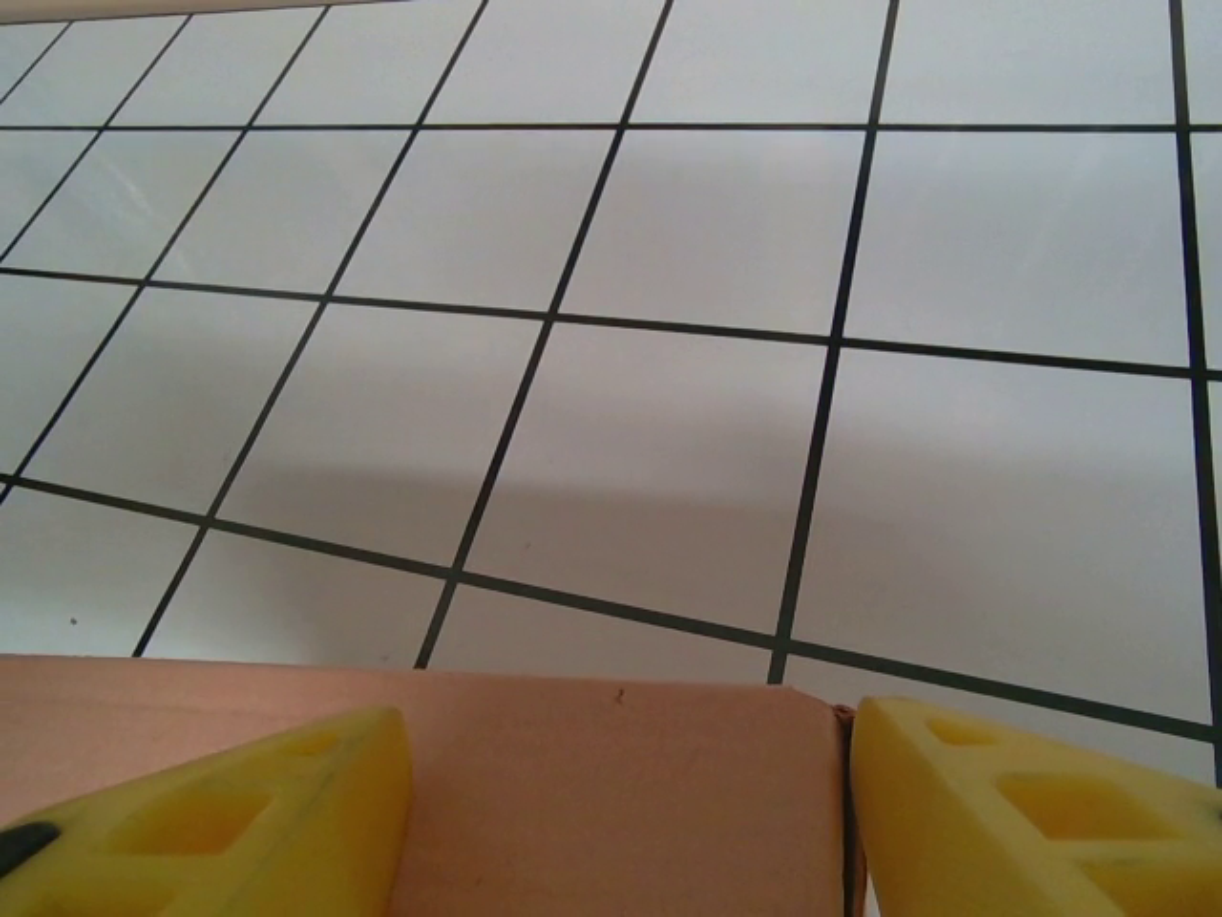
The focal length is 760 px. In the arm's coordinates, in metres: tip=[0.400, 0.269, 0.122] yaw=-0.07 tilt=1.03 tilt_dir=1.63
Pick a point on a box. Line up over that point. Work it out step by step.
Box: at (575, 797)
Going straight down, the gripper lands at: (627, 745)
Offset right in the picture: about -0.007 m
Offset up in the picture: about -0.006 m
Picture right, in the arm's axes = (cos(yaw), sin(yaw)) = (cos(-0.07), sin(-0.07)) = (0.998, -0.070)
Picture up, in the arm's axes = (-sin(yaw), cos(yaw)) = (0.070, 0.998)
Move = offset right * picture right + offset up * picture up = -0.007 * (0.998, -0.070) + (-0.006) * (0.070, 0.998) = (-0.007, -0.005) m
Goal = tip + move = (0.400, 0.269) + (-0.007, -0.005) = (0.393, 0.264) m
Length of the move = sqrt((-0.007)^2 + (-0.005)^2) = 0.009 m
Lined up to begin with (within 0.02 m)? 0.009 < 0.02, so yes
